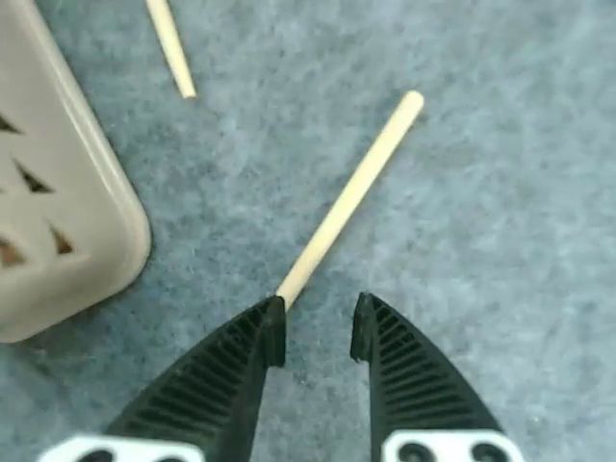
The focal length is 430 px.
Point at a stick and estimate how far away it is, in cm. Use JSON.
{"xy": [407, 111], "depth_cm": 11.7}
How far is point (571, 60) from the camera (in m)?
0.114
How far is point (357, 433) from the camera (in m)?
0.131
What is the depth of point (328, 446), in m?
0.132
